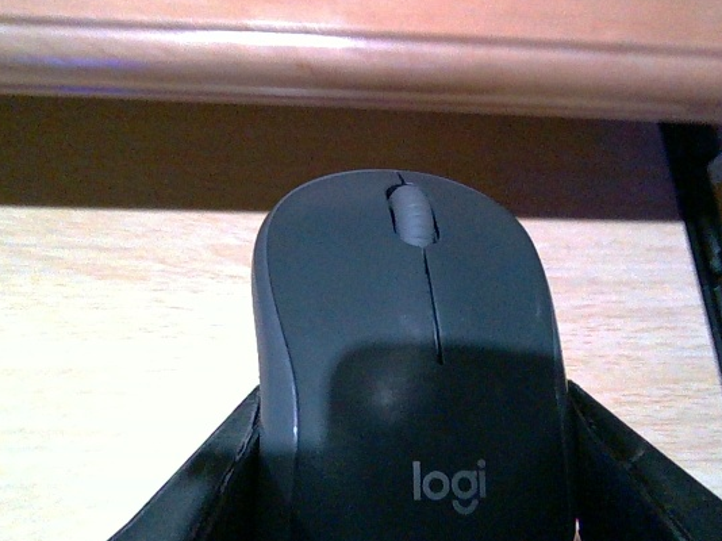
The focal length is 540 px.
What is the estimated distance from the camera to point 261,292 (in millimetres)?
91

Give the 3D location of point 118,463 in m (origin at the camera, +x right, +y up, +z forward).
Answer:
(-0.072, -0.057, 0.158)

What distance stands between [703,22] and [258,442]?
5.49 inches

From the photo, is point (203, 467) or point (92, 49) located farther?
point (92, 49)

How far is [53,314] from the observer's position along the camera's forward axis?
177mm

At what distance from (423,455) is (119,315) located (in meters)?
0.14

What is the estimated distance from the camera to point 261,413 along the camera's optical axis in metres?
0.09

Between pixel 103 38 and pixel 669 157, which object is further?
pixel 669 157

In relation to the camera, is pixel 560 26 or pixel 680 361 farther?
pixel 680 361

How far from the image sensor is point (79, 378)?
168 millimetres

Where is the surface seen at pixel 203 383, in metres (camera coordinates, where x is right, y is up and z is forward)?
(-0.050, -0.036, 0.169)

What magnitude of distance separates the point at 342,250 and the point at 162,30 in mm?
69

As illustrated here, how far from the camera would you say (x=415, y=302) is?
8.8 centimetres

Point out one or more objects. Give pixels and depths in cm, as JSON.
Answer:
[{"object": "mouse", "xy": [410, 403], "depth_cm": 8.0}, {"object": "desk", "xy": [341, 50], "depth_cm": 12.2}]

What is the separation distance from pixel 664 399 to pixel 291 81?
15.1 centimetres

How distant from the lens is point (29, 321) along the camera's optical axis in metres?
0.18

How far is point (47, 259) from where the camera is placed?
0.18 meters

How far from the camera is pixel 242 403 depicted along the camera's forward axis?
0.09 m
